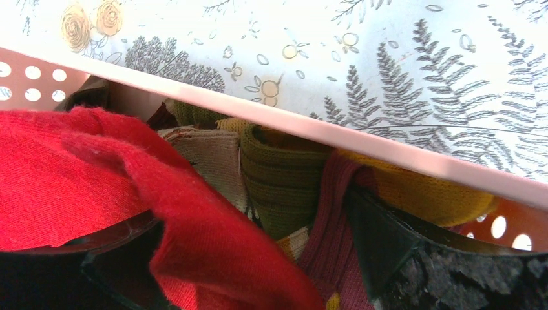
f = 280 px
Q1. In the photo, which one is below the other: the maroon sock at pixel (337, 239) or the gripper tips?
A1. The maroon sock at pixel (337, 239) appears below the gripper tips in the photo.

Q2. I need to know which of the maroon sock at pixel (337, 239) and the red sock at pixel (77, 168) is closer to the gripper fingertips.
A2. The maroon sock is the closer one.

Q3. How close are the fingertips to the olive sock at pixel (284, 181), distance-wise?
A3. My estimate: 12 millimetres.

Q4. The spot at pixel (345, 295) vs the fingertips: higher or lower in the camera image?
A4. In the camera image, the spot at pixel (345, 295) appears lower than the fingertips.

